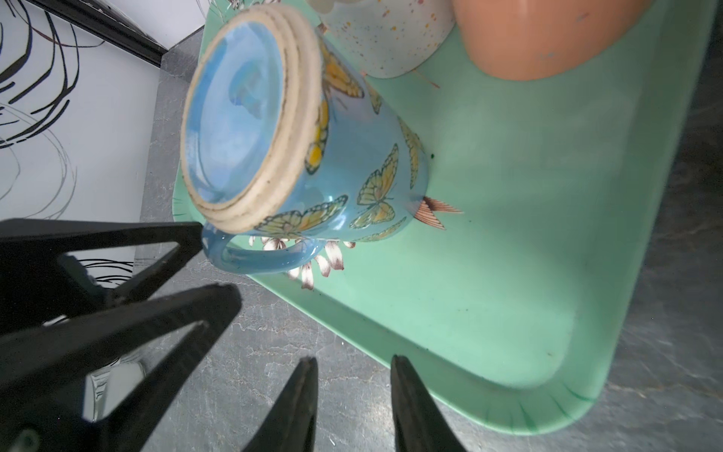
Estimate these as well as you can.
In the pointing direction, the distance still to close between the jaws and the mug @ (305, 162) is 1.7 centimetres.
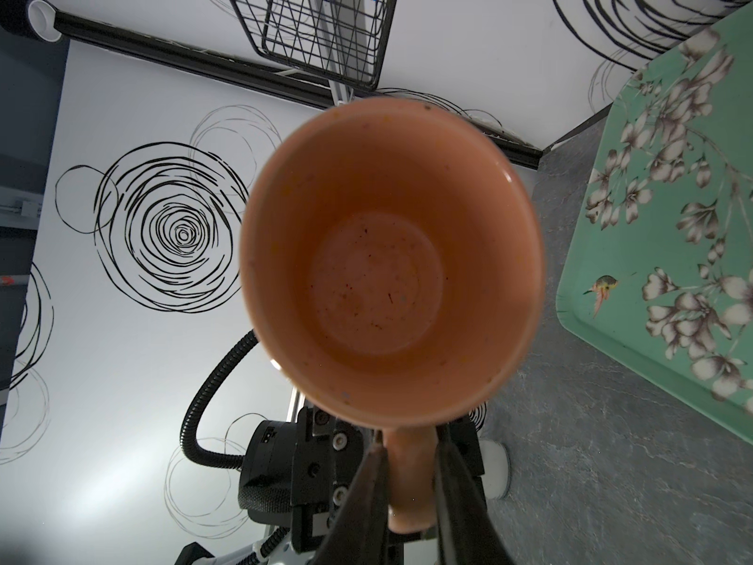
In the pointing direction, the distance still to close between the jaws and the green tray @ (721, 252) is 18.2 centimetres.
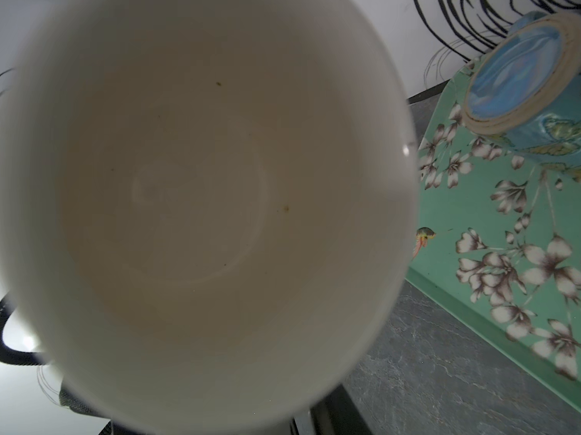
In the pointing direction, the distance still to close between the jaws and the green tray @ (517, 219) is 18.8 centimetres.
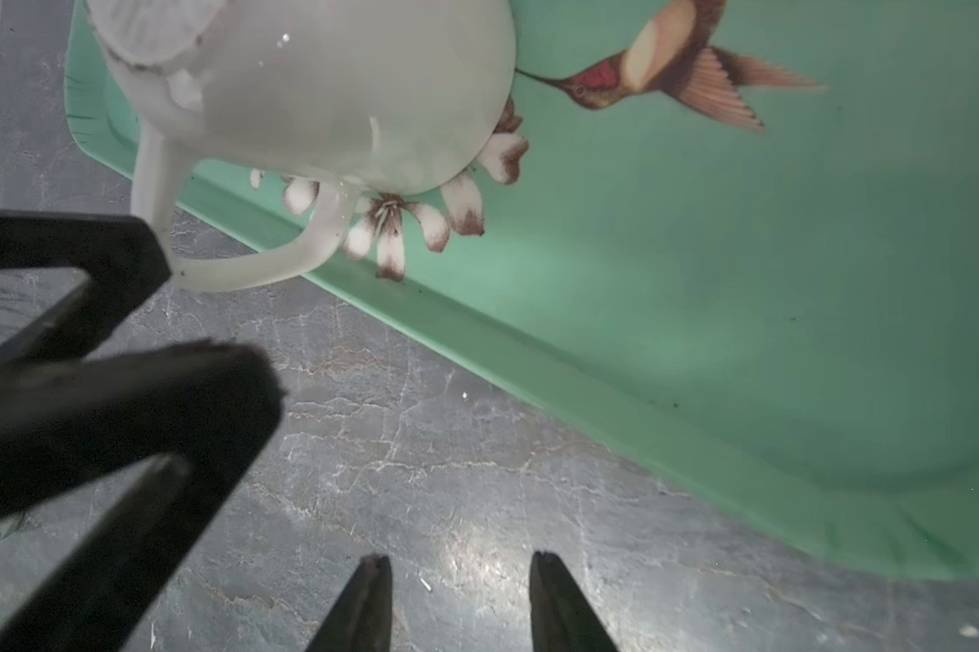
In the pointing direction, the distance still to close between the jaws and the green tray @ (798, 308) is 4.0 centimetres.
